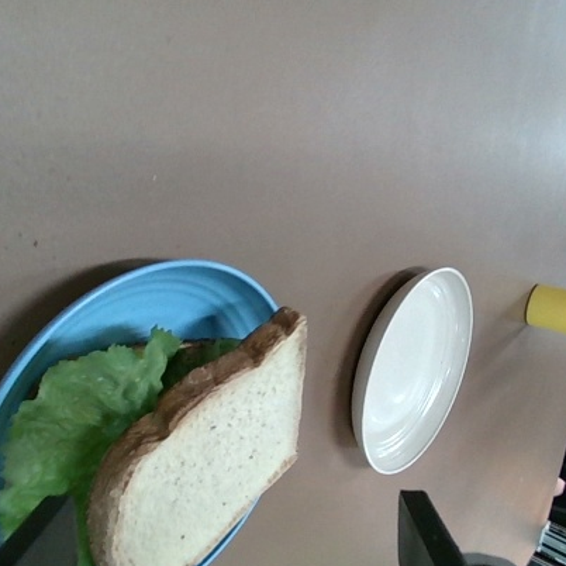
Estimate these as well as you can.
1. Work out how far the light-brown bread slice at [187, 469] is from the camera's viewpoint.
0.24 m
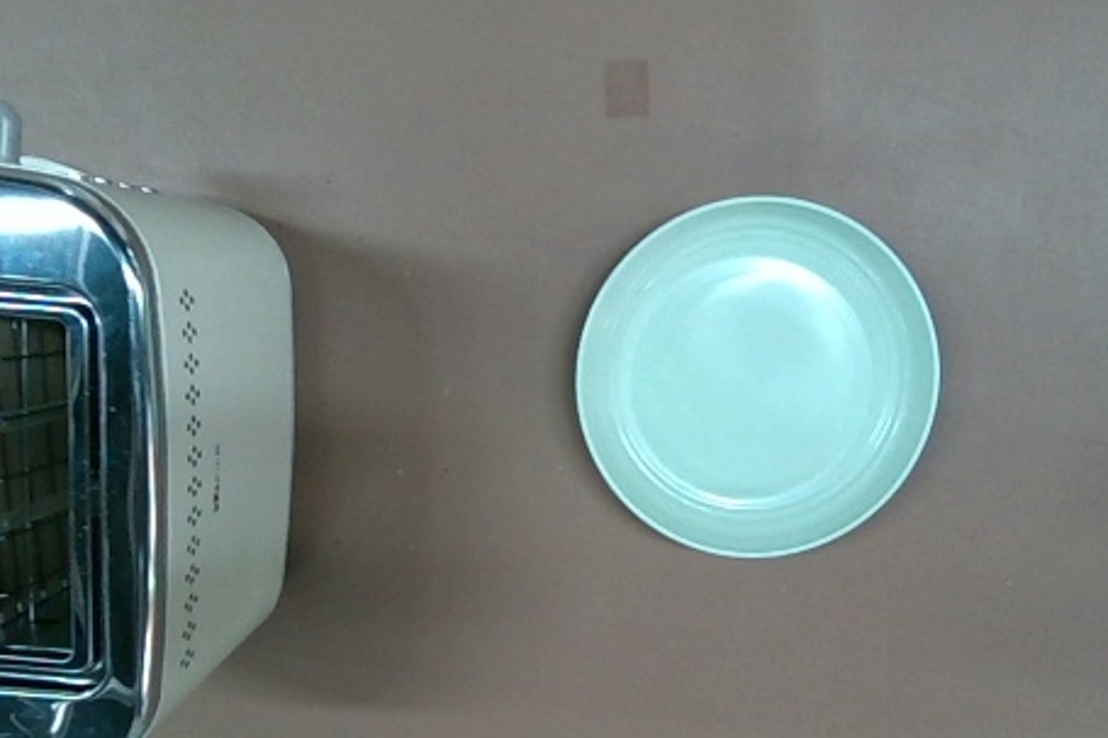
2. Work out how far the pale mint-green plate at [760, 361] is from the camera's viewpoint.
0.53 m
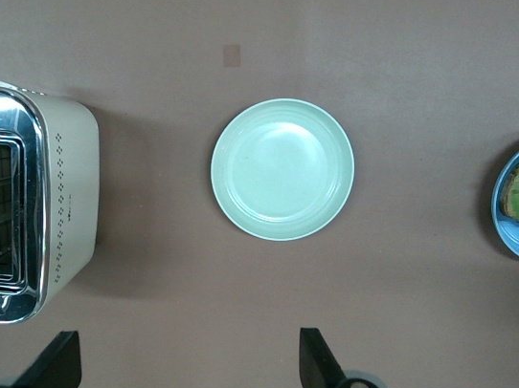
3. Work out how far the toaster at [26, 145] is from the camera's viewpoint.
0.35 m
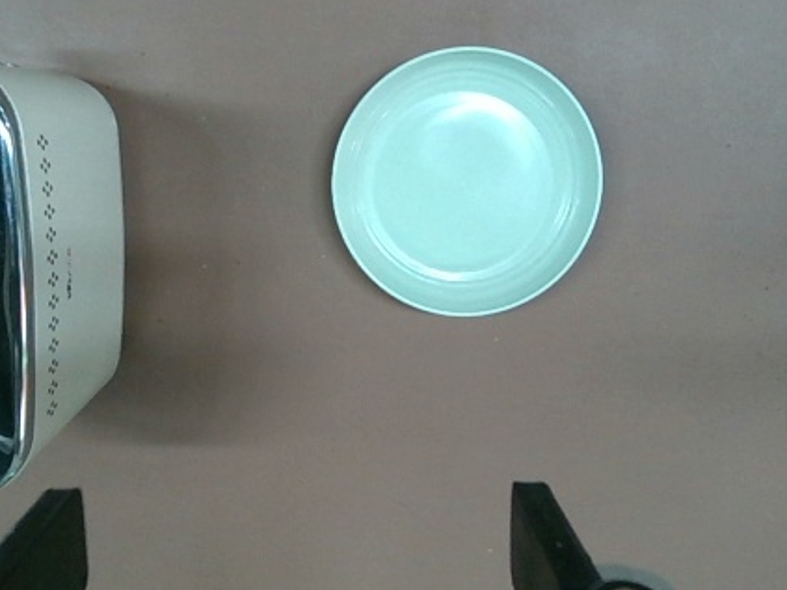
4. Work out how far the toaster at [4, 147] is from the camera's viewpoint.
0.37 m
